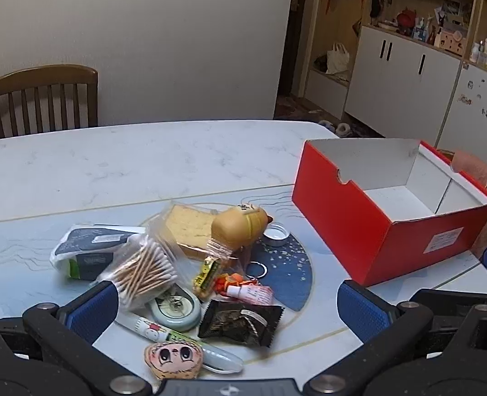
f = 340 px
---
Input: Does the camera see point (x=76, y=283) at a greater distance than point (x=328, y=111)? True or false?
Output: False.
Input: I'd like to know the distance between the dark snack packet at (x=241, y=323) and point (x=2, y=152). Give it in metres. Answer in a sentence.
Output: As the crow flies, the dark snack packet at (x=241, y=323) to point (x=2, y=152) is 0.61 m.
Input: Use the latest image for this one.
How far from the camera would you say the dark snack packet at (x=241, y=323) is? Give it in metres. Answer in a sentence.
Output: Judging by eye, the dark snack packet at (x=241, y=323) is 0.32 m from the camera.
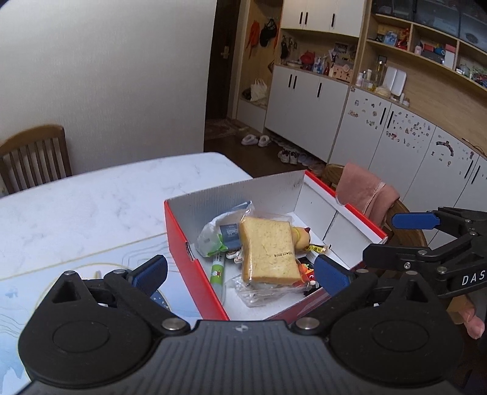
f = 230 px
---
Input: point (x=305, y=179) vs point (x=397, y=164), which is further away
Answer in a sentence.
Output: For point (x=305, y=179) versus point (x=397, y=164), the deeper object is point (x=397, y=164).
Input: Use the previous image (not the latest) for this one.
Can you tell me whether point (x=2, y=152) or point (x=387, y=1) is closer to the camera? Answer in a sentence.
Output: Looking at point (x=2, y=152) and point (x=387, y=1), the camera sits closer to point (x=2, y=152).
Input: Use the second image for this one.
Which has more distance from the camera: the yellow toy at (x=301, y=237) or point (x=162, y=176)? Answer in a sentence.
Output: Between point (x=162, y=176) and the yellow toy at (x=301, y=237), the greater distance from the camera belongs to point (x=162, y=176).
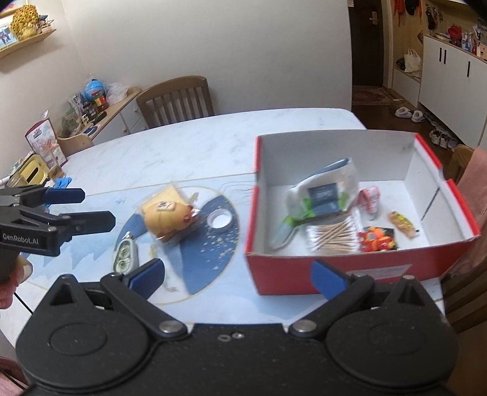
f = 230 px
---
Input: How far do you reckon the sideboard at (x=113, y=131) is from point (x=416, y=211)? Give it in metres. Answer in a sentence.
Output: Measured in 3D, the distance from the sideboard at (x=113, y=131) to point (x=416, y=211) is 1.20 m.
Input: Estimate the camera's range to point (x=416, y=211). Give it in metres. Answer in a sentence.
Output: Looking through the camera, point (x=416, y=211) is about 0.31 m away.
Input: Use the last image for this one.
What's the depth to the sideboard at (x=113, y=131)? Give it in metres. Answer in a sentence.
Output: Seen from the camera, the sideboard at (x=113, y=131) lies at a depth of 0.95 m.
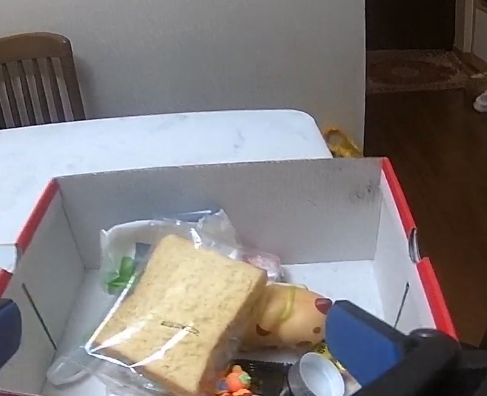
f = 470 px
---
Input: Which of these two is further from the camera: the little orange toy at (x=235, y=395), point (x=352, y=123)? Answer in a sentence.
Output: As for the little orange toy at (x=235, y=395) and point (x=352, y=123), the farther away is point (x=352, y=123).
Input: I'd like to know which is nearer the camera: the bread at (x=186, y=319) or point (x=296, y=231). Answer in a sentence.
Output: In the depth comparison of the bread at (x=186, y=319) and point (x=296, y=231), the closer one is the bread at (x=186, y=319).
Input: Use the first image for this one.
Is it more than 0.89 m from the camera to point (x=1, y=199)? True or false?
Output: False.
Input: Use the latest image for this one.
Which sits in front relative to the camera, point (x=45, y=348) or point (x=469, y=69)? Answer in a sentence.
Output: Comparing how far point (x=45, y=348) and point (x=469, y=69) are from the camera, the nearer is point (x=45, y=348).
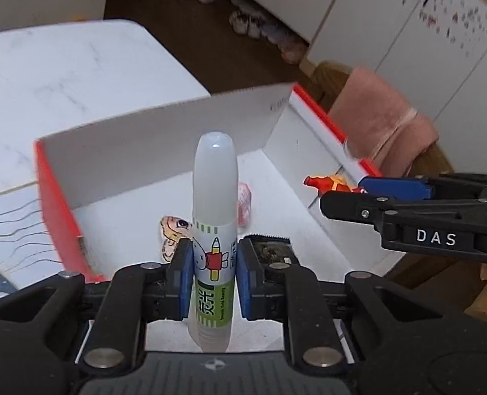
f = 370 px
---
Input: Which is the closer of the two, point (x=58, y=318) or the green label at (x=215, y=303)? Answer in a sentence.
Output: Comparing point (x=58, y=318) and the green label at (x=215, y=303), the smaller distance from the camera belongs to point (x=58, y=318).
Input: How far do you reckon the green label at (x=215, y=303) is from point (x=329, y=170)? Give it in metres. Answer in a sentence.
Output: The Euclidean distance from the green label at (x=215, y=303) to point (x=329, y=170) measures 0.29 m.
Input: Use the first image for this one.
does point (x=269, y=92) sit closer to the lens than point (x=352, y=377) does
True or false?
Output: False.
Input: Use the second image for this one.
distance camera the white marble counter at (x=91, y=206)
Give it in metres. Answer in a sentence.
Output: The camera sees the white marble counter at (x=91, y=206) at a depth of 0.43 m.
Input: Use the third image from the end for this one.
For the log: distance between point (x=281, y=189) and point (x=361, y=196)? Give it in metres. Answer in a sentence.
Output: The Euclidean distance from point (x=281, y=189) to point (x=361, y=196) measures 0.14 m.
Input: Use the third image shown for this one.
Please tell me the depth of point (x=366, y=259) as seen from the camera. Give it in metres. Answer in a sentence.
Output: The distance between the camera and point (x=366, y=259) comes out to 0.18 m.
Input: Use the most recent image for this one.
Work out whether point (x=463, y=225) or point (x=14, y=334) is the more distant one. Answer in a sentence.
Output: Of point (x=463, y=225) and point (x=14, y=334), the more distant from the viewpoint is point (x=463, y=225).
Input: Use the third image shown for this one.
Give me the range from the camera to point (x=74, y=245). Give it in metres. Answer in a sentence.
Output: The depth of point (x=74, y=245) is 0.42 m.
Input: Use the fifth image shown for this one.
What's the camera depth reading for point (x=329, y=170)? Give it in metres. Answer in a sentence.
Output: The depth at point (x=329, y=170) is 0.40 m.
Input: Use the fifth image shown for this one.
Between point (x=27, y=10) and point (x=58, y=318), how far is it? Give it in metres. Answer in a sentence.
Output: A string stretched from point (x=58, y=318) to point (x=27, y=10) would measure 1.34 m.
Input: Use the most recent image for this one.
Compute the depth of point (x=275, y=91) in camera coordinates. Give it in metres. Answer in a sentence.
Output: Looking through the camera, point (x=275, y=91) is about 0.38 m away.
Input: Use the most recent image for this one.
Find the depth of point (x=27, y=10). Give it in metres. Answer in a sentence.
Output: In camera coordinates, point (x=27, y=10) has a depth of 1.00 m.
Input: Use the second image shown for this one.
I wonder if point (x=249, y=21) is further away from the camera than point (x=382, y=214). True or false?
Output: True.
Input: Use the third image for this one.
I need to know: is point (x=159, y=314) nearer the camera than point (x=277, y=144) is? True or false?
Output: True.
